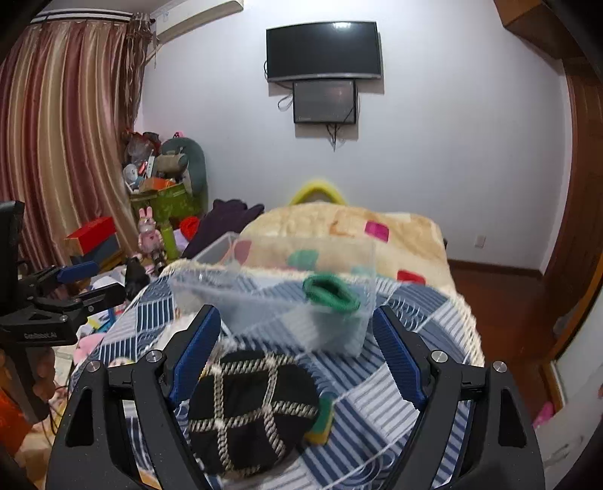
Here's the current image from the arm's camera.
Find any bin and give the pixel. 271,302
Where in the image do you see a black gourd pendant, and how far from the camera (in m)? Black gourd pendant not visible
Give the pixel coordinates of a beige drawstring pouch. Not in view
